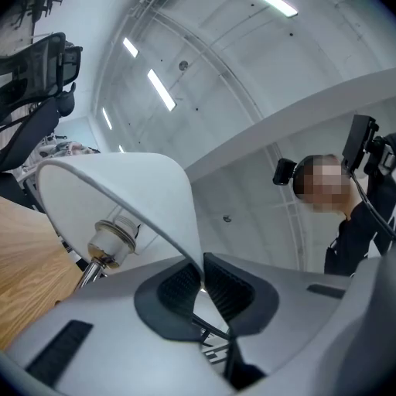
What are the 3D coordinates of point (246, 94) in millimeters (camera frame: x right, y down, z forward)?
(867, -1857, 1607)

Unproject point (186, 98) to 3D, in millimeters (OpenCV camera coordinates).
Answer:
(-307, -2556, 2466)

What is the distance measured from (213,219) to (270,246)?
6.668 feet

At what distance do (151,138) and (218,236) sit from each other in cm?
437.4

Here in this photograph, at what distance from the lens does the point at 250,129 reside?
922 mm

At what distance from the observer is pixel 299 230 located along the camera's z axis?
2.128 metres

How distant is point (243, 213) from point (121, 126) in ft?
21.253

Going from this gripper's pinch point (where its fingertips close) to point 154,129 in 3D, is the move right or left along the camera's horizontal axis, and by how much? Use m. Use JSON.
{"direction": "left", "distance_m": 1.475}

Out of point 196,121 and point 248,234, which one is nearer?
point 196,121

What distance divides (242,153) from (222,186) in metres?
2.044

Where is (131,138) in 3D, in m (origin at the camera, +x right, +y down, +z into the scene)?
(-3.012, -2.707, 4.522)

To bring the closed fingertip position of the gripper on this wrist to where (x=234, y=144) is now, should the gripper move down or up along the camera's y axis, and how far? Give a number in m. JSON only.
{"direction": "up", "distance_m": 0.588}

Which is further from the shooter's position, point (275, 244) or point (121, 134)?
point (121, 134)

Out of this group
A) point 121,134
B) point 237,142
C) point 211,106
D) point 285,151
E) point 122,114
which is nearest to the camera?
point 237,142

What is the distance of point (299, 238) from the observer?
7.206ft

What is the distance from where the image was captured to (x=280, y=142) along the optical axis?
1.716m

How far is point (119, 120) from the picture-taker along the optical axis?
4.387 metres

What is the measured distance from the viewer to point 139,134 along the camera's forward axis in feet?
13.479

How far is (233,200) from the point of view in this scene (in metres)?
3.110

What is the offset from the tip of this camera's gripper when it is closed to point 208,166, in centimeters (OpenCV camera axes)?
(11.8, -43.3, 127.4)

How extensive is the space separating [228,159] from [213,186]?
6.894 feet

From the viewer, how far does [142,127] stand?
381.0 cm

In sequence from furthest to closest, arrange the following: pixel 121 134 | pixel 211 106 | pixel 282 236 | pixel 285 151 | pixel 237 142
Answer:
1. pixel 121 134
2. pixel 282 236
3. pixel 211 106
4. pixel 285 151
5. pixel 237 142

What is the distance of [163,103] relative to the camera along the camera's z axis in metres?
2.873

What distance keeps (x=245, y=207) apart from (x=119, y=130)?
259.84 inches

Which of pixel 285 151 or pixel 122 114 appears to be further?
pixel 122 114

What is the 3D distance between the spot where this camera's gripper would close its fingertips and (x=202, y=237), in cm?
495.2
